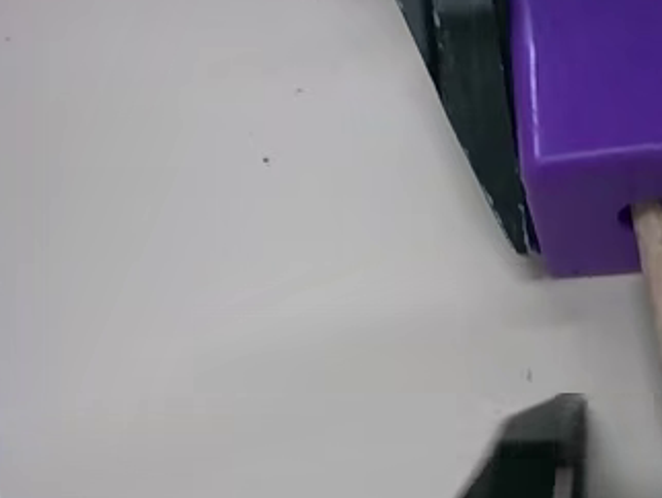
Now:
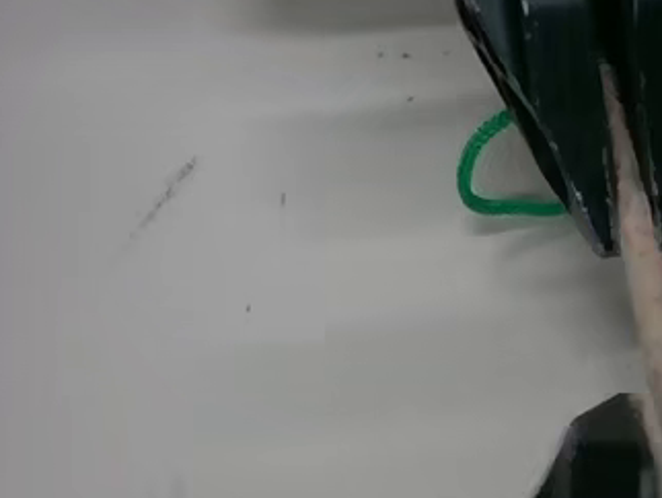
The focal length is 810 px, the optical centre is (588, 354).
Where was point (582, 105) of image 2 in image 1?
moved
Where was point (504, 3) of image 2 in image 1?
moved
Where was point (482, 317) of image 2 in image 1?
out of view
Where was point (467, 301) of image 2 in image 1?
out of view
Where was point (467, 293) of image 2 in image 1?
out of view
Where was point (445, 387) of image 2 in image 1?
hidden
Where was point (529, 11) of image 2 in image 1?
moved
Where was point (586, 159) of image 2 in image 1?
moved
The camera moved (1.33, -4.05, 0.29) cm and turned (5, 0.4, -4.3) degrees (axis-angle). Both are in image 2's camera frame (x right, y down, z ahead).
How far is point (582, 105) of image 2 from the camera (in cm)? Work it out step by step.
In image 1: it moved, so can't triangulate
Estimated depth ≈ 9.3 cm
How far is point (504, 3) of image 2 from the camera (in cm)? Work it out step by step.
In image 1: it moved, so can't triangulate
Estimated depth ≈ 9.3 cm
